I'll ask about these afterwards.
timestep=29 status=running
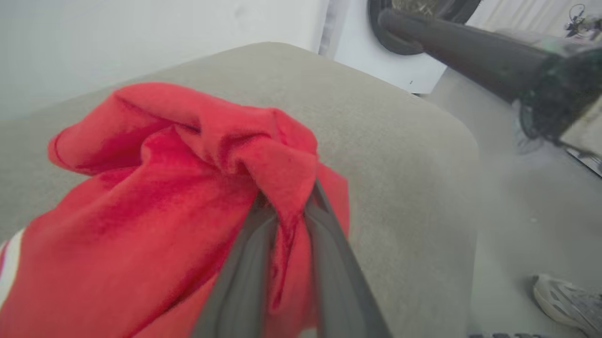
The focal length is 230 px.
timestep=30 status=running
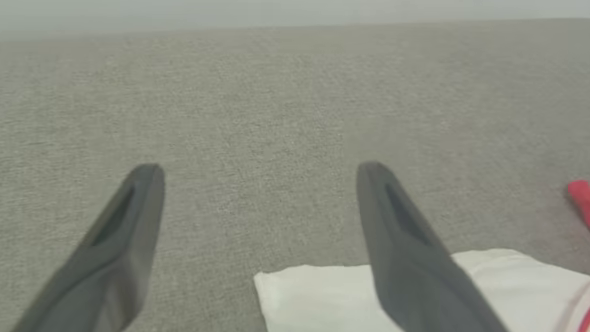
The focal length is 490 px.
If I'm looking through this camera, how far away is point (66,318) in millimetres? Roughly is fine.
69
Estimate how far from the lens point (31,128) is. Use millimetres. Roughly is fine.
281
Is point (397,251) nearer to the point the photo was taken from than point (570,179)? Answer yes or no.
yes
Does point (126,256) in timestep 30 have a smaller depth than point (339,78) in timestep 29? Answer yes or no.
yes
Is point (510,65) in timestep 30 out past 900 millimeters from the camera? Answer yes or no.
no
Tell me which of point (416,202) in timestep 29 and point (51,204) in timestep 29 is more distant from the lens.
point (416,202) in timestep 29
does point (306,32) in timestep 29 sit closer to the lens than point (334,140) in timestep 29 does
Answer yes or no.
no
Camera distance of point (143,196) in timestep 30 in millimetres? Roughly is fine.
91
